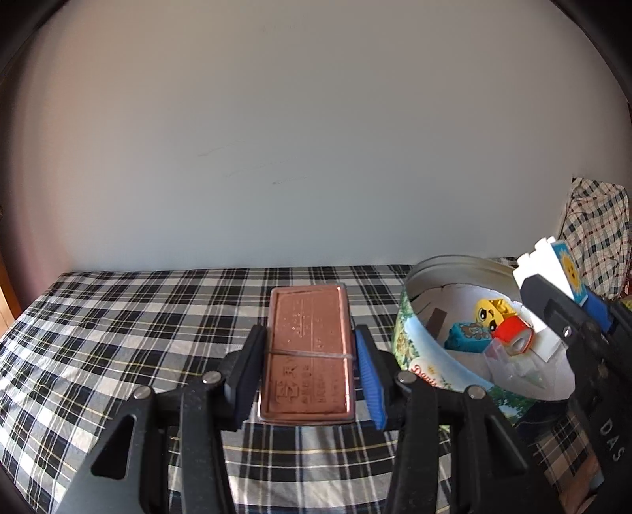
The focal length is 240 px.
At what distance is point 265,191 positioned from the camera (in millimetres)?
343

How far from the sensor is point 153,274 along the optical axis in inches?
14.08

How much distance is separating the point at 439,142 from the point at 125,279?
0.59 meters

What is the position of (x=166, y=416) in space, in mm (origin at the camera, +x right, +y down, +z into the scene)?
(-49, 50, 62)

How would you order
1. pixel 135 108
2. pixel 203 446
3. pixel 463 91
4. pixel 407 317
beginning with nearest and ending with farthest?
pixel 203 446
pixel 407 317
pixel 135 108
pixel 463 91

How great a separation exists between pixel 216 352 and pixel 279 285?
5.73 inches

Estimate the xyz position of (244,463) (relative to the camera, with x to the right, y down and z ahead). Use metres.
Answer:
(-0.044, 0.132, 0.123)

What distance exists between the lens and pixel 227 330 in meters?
0.25

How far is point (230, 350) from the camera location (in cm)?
22.5

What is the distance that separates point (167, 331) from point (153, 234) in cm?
19.9

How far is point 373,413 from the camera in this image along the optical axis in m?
0.07

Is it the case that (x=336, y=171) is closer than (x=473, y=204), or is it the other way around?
(x=336, y=171)

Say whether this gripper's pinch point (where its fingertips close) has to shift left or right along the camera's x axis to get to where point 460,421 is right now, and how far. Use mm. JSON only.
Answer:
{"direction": "right", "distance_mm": 50}

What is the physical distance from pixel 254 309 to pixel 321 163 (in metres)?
0.23

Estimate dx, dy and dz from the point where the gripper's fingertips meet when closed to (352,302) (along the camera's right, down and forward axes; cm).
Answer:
(5.7, 0.6, 17.8)

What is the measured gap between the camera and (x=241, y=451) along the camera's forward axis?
13.1 centimetres

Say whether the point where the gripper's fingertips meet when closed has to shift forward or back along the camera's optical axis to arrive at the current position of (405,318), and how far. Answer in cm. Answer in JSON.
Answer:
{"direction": "forward", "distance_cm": 6.2}

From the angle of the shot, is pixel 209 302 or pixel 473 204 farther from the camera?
pixel 473 204

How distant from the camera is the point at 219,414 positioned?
0.211 ft

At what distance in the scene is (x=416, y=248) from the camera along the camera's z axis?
40.7cm

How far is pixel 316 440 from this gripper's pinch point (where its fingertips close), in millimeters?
90

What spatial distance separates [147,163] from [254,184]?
7.39 inches

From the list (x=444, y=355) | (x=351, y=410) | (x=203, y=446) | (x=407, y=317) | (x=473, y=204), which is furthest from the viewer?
(x=473, y=204)

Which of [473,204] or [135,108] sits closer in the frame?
[135,108]

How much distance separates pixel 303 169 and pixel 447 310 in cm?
28.3

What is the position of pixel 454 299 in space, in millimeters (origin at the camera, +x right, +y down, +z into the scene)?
(204, 40, 294)

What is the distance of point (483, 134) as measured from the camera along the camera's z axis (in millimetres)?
310
